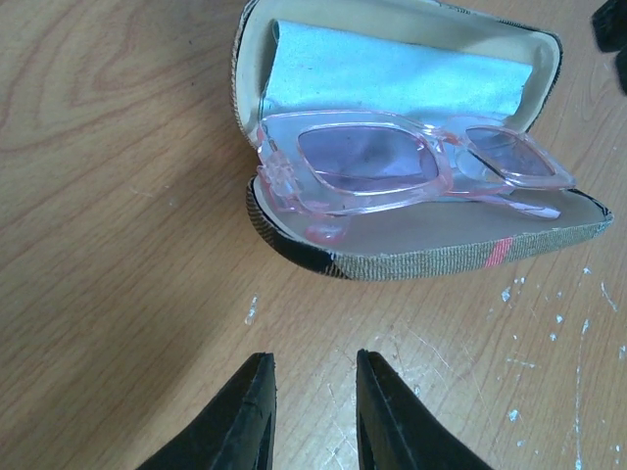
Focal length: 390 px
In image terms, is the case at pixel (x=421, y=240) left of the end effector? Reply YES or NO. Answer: NO
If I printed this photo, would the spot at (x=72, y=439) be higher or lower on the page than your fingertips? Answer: lower
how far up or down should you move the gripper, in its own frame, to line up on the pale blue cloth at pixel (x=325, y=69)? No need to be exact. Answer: up: 0.07 meters
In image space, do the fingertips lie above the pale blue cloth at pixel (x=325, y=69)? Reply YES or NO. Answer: NO
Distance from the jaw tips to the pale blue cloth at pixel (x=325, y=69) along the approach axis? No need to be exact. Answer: 0.07 meters
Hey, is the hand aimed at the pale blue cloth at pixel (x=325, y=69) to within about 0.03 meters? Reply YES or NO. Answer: NO
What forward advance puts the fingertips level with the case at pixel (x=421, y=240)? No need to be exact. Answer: 0.03 meters
